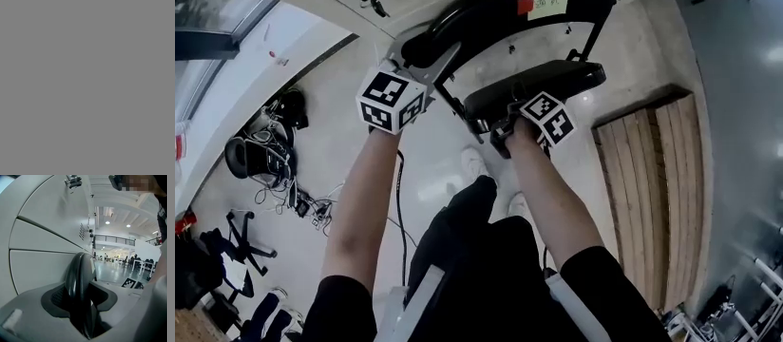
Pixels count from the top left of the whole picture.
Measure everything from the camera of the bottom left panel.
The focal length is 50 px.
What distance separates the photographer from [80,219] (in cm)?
15.8

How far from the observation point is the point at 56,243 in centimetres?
7.3

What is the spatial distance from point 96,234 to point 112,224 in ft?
9.142

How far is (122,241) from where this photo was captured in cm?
599.1

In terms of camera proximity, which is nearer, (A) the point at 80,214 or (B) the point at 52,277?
(B) the point at 52,277

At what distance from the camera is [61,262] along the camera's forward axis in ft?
0.313

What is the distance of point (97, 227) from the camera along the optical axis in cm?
642.8

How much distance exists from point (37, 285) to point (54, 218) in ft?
0.342

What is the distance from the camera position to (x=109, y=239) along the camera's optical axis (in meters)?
6.472

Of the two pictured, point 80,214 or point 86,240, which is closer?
point 80,214

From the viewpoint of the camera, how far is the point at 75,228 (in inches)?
5.10

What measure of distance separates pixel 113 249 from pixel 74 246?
8.309 meters

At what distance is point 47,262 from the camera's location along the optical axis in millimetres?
61

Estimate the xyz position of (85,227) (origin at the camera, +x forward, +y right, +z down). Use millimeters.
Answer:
(237, 12, -162)

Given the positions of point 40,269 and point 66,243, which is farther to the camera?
point 66,243

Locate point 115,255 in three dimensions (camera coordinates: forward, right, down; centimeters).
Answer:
(700.8, 489.0, -39.8)

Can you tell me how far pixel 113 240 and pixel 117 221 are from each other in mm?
2969
